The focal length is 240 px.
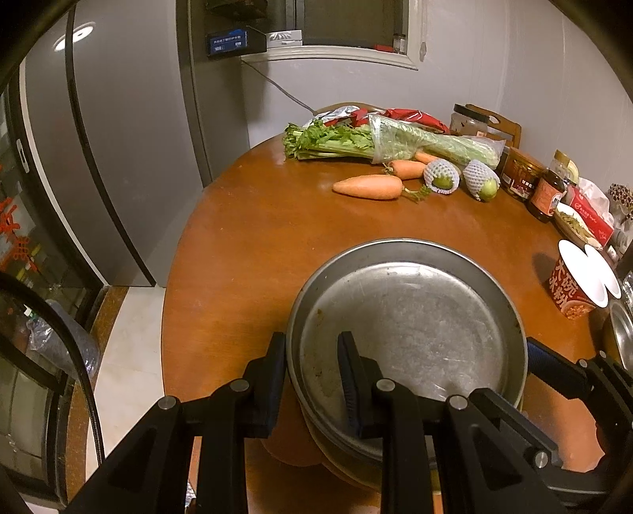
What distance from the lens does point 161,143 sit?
569 millimetres

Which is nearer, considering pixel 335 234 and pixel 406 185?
pixel 335 234

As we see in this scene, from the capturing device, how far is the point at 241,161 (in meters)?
0.39

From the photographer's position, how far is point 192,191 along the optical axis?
0.72 metres

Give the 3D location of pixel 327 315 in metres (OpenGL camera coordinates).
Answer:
(0.008, -0.024, -0.145)

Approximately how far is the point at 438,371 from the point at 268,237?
200 millimetres

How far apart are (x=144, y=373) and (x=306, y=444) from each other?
110.0cm

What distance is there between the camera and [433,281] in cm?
15.2

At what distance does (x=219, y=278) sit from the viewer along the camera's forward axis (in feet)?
0.69

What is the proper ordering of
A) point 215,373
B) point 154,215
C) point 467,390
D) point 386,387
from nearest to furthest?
point 386,387 < point 467,390 < point 215,373 < point 154,215

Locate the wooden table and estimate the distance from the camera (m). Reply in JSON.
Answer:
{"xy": [245, 245], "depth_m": 0.240}

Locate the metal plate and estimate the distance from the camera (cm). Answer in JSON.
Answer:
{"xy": [411, 328], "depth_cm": 13.8}

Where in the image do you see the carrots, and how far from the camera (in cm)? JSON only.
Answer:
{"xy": [367, 186], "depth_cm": 28.7}

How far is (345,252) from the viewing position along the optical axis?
0.15 metres

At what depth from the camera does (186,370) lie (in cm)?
15.2

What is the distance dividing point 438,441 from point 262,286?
17.5 cm

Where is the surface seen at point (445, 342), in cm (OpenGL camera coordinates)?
(8.1, -4.1, -13.0)

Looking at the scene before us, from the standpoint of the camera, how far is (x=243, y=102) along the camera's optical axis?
1011mm

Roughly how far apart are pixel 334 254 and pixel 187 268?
0.15m

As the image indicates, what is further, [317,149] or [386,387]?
[317,149]
